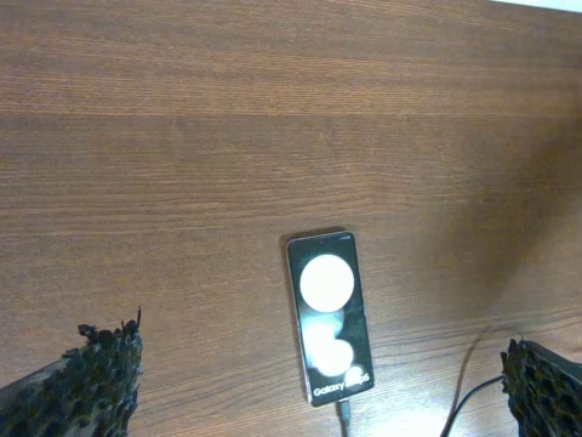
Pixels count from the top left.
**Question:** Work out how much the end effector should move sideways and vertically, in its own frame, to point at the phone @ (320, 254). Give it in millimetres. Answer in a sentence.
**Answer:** To center the phone @ (320, 254) on the tool axis, the gripper moves 10 mm left and 131 mm down.

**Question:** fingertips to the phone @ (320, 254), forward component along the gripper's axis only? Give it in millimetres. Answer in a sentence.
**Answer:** Ignoring sideways offset, the phone is ahead of the fingertips along the tool axis by 265 mm.

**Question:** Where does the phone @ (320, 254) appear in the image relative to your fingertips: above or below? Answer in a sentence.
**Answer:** The phone @ (320, 254) appears above the fingertips in the image.

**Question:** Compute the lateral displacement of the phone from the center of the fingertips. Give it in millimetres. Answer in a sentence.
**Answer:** Measured sideways from the fingers, the position of the phone is 10 mm left.

